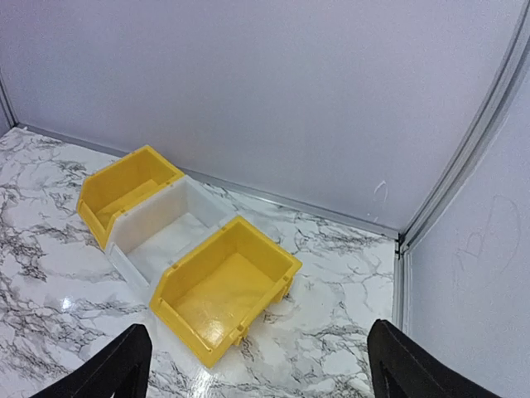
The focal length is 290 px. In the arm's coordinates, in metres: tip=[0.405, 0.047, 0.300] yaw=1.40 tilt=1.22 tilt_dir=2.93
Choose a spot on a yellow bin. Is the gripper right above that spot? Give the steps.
Yellow bin: at (209, 298)
Going straight down, the gripper lands at: (235, 396)
Gap right in the image ~ -0.043 m
Gap up in the image ~ 0.143 m
Image right, in the arm's axes = (cos(yaw), sin(yaw)) = (cos(1.40), sin(1.40)) = (0.170, 0.985)
Image up, in the arm's axes = (-sin(yaw), cos(yaw)) = (-0.985, 0.170)
Move = gap right * image right + gap up * image up = -0.043 * (0.170, 0.985) + 0.143 * (-0.985, 0.170) = (-0.148, -0.018) m
Target = tip + move = (0.405, 0.047) + (-0.148, -0.018) = (0.257, 0.029) m
Distance to move = sqrt((-0.148)**2 + (-0.018)**2) = 0.149 m
Lined up (within 0.02 m)? 0.149 >= 0.02, so no
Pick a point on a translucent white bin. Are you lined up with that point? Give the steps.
Translucent white bin: at (164, 227)
Going straight down, the gripper lands at: (235, 396)
Gap right in the image ~ -0.132 m
Gap up in the image ~ 0.265 m
Image right, in the arm's axes = (cos(yaw), sin(yaw)) = (cos(1.40), sin(1.40)) = (0.170, 0.985)
Image up, in the arm's axes = (-sin(yaw), cos(yaw)) = (-0.985, 0.170)
Move = gap right * image right + gap up * image up = -0.132 * (0.170, 0.985) + 0.265 * (-0.985, 0.170) = (-0.283, -0.085) m
Target = tip + move = (0.405, 0.047) + (-0.283, -0.085) = (0.122, -0.038) m
Distance to move = sqrt((-0.283)**2 + (-0.085)**2) = 0.295 m
Lined up (within 0.02 m)? 0.295 >= 0.02, so no
